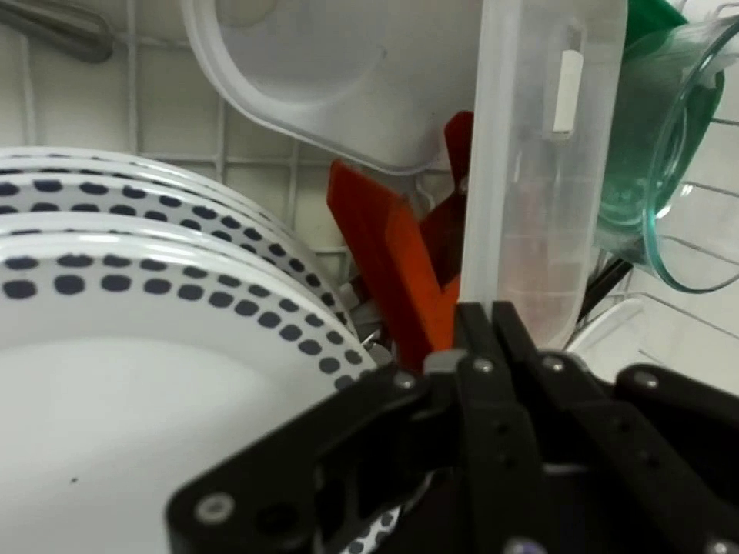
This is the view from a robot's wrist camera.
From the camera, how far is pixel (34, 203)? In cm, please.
18.4 cm
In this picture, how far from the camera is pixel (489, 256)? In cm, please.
16.7 cm
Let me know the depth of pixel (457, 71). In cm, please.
22.9 cm
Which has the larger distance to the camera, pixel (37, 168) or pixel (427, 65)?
pixel (427, 65)
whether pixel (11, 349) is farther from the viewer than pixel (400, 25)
no
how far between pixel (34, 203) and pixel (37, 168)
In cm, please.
1.2 cm
